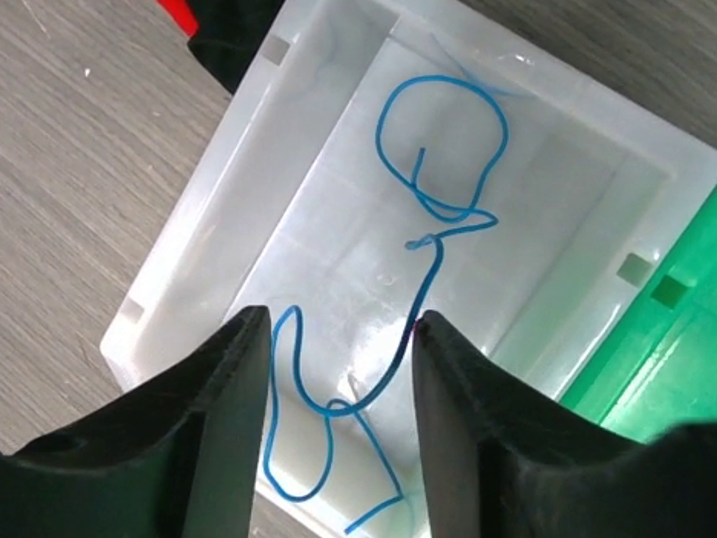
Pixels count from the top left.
white bin position in the image = column 238, row 164
